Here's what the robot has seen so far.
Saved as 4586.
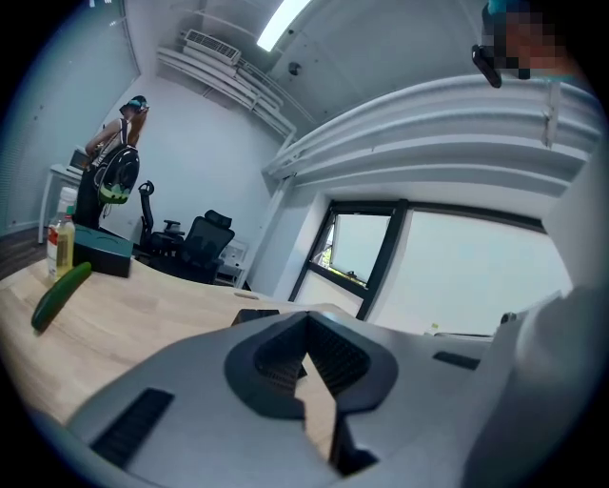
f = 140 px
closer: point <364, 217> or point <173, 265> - Point <173, 265>.
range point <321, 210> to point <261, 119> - 2.02 metres.
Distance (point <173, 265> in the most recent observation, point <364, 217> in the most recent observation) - 2.06 metres.
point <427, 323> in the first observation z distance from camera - 0.74 metres.
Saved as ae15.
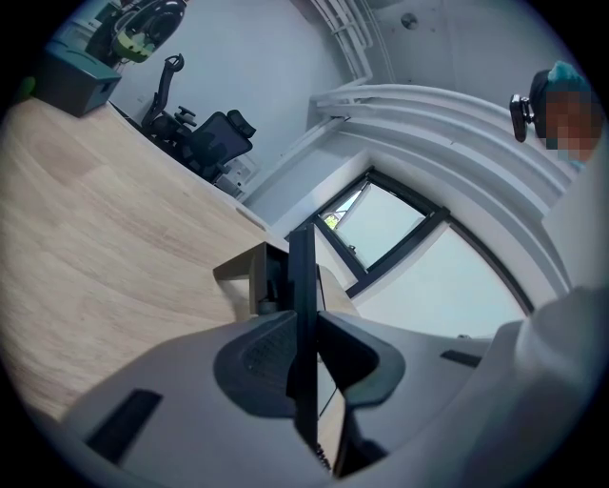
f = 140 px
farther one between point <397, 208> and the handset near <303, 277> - Point <397, 208>.
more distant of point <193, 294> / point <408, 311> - Point <408, 311>.
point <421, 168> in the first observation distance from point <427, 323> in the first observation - 1.13 metres.
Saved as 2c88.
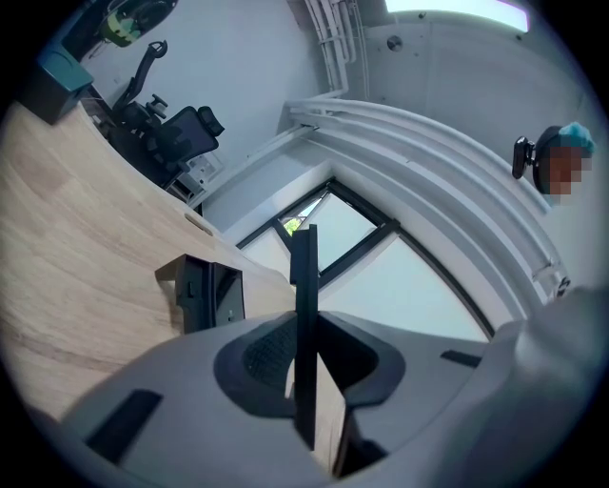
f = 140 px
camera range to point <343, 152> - 1.42 metres.
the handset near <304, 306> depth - 0.10 metres.
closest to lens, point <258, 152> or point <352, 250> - Point <352, 250>.
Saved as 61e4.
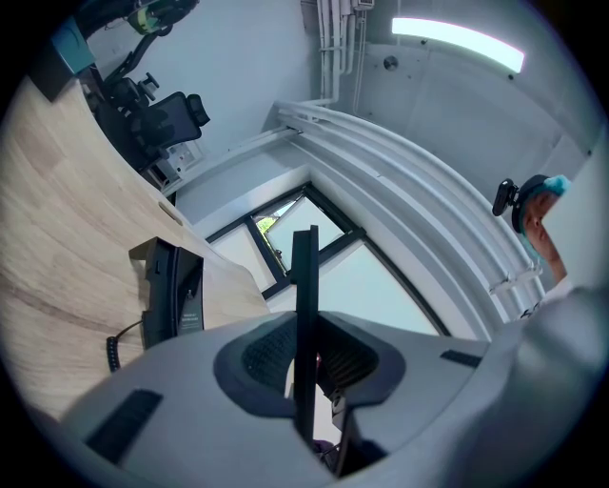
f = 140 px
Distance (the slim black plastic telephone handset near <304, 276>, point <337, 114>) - 1.49 metres.
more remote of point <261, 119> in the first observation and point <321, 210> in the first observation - Point <261, 119> in the first observation.
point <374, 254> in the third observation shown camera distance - 1.15 metres.
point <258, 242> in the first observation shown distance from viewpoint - 2.01 metres.
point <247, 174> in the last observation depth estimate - 1.52 metres.
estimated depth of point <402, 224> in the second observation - 1.20 metres.
